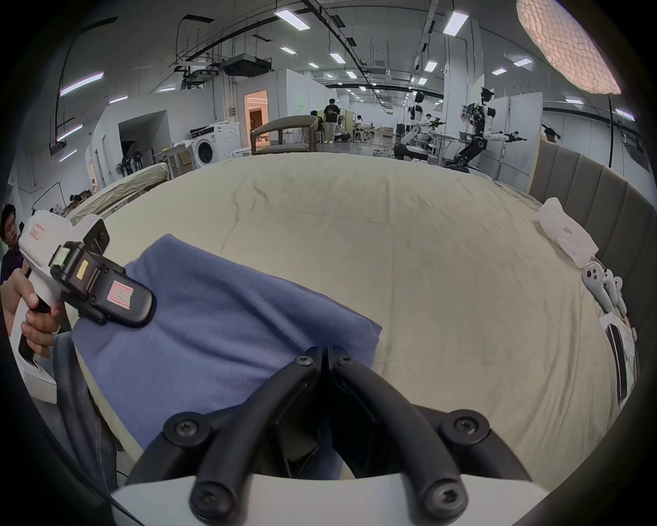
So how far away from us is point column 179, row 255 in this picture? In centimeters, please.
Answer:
around 14.9 cm
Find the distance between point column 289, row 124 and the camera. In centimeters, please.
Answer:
around 167.6 cm
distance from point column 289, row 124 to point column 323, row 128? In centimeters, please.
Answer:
around 532.2 cm
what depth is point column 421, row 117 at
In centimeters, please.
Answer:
around 276.3 cm
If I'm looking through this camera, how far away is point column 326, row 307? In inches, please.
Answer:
around 5.0 in
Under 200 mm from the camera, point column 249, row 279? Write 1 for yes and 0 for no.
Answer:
1
